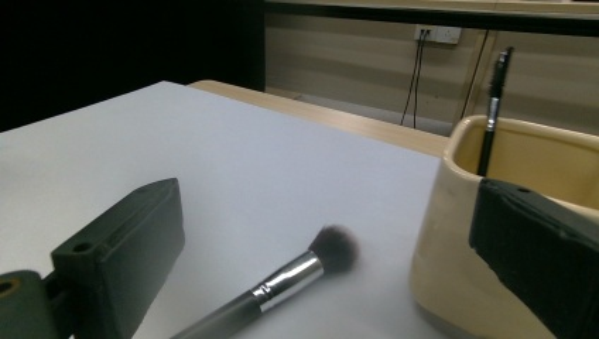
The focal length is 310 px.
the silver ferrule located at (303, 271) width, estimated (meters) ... 0.018
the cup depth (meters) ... 0.183
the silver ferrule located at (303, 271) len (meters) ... 0.048
